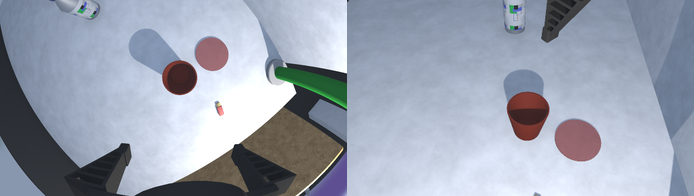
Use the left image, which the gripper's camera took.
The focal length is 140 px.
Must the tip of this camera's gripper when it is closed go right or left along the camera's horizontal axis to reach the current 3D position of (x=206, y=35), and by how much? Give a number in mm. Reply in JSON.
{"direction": "right", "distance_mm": 86}

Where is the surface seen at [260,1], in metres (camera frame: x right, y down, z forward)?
(0.400, -0.445, 0.457)

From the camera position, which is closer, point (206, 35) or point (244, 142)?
point (206, 35)

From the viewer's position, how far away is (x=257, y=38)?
0.365 metres

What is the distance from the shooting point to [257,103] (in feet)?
1.389

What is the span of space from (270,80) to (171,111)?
341mm

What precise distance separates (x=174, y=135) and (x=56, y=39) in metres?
0.597

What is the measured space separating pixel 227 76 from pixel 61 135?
756 mm

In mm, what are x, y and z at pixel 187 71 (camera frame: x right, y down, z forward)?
(41, -77, 406)

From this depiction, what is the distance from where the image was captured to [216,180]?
59.3cm

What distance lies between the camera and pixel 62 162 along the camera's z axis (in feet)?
1.634

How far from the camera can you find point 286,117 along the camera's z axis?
55.3 cm

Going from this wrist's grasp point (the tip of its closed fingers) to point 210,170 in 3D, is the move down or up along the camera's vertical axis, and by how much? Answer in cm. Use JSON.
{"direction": "down", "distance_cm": 34.5}

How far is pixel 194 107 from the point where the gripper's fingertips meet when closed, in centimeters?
31.9

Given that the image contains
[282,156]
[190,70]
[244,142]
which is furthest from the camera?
[244,142]

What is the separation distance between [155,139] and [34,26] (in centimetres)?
77.6

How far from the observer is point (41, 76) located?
441mm

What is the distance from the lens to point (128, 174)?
0.543 meters

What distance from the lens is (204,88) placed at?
421 mm

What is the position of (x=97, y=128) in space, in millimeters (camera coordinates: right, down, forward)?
(-298, 118, 485)

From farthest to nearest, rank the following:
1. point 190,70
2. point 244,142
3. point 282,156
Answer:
1. point 244,142
2. point 282,156
3. point 190,70

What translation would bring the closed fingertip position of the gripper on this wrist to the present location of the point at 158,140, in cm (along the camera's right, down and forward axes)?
(-6.1, 9.8, 35.4)

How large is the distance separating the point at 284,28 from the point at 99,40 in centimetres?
75.9

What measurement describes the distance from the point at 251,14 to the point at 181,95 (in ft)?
1.146

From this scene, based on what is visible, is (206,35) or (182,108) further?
(182,108)

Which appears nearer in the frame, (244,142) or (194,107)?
(194,107)

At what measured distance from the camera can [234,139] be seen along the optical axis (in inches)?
18.31
